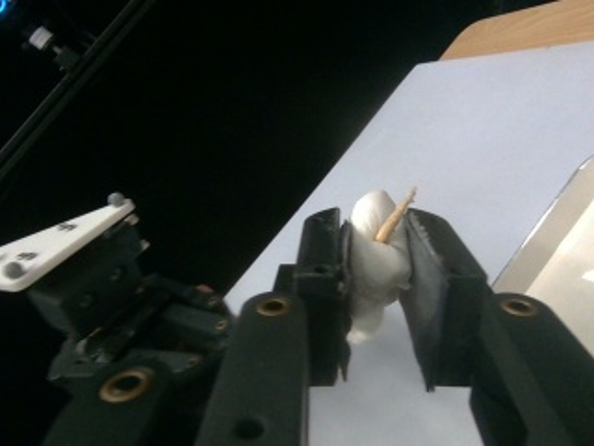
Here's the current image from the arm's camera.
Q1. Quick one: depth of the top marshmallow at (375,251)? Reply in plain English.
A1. About 0.094 m from the camera.

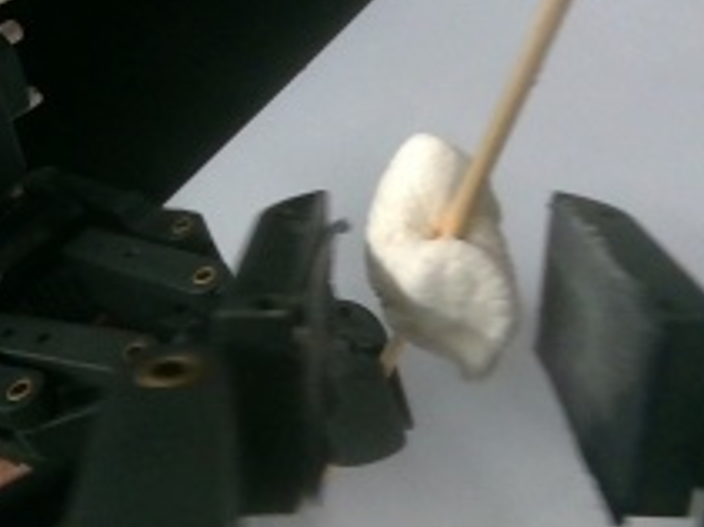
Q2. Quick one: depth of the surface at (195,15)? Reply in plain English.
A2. About 0.942 m from the camera.

